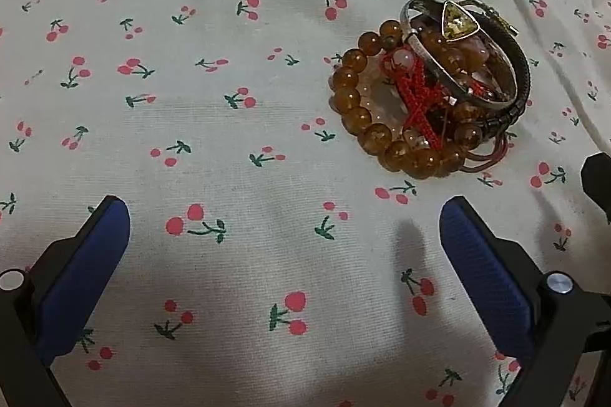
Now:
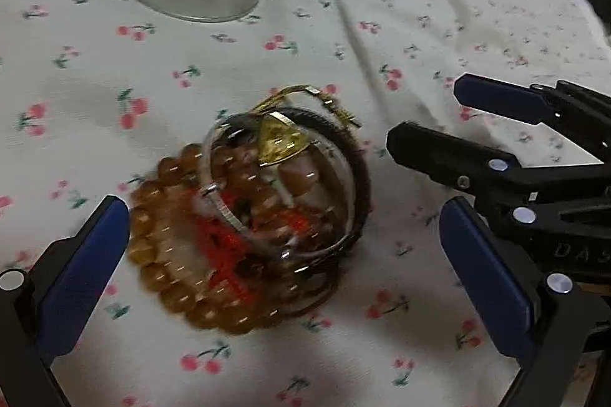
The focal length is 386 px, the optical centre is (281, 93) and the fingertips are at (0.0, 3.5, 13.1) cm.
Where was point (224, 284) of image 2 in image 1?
[416, 128]
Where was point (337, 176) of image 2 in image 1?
[502, 62]
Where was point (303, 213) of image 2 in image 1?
[477, 84]
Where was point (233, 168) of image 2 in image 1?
[424, 35]
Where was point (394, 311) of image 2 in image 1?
[553, 182]
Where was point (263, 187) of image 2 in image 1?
[448, 50]
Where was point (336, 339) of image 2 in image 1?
[506, 195]
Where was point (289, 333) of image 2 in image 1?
[466, 184]
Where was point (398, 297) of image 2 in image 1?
[556, 170]
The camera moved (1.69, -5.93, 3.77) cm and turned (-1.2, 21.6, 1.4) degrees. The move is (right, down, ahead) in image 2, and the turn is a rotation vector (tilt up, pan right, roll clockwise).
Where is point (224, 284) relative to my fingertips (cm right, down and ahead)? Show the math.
Same point in image 1: (416, 128)
Lens distortion: too large to triangulate
Depth by eye ~ 12.7 cm
Right of the camera ~ -2.1 cm
Down from the camera ~ 7.0 cm
Offset = (right, down, depth) - fingertips = (-2.1, 7.0, 12.7) - (0.0, 3.5, 13.1) = (-2.1, 3.5, -0.4) cm
Would closing now pinch that exact spot? no
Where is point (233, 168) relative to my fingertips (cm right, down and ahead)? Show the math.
Same point in image 1: (424, 35)
Lens distortion: small
Without the rotation = (424, 35) rotated by (1.2, -21.6, -1.4) degrees = (271, 29)
Disparity in y = 29 - 168 = -139 px
Pixels from centre = 29 - 93 = -64 px
Depth = (focal length * move down - pixels from centre * move ahead) / disparity = (386 * (-5.93) - (-64) * 3.77) / (-139) = (-2288.98 - (-241.28)) / (-139) = -2047.7 / (-139) = 14.7 cm
Right of the camera = (x - centre x) * depth / focal length = (233 - 281) * 14.7 / 386 = -1.8 cm
Down from the camera = (y - centre y) * depth / focal length = (168 - 93) * 14.7 / 386 = 2.9 cm
Offset = (right, down, depth) - fingertips = (-1.8, 2.9, 14.7) - (0.0, 3.5, 13.1) = (-1.8, -0.6, 1.6) cm
Would closing now pinch that exact spot? no
